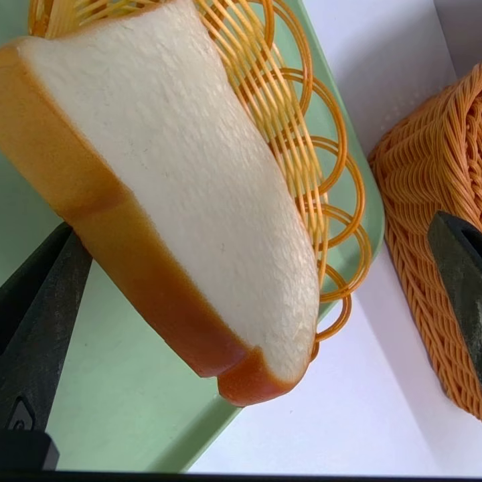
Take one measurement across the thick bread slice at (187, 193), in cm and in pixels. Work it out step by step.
True size ≈ 12.7 cm
Edges: (65, 38), (310, 349)
Size in pixels = √((310 − 65)² + (349 − 38)²) = 396 px
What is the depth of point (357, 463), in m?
0.288
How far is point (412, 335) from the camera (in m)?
0.324
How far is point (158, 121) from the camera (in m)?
0.124
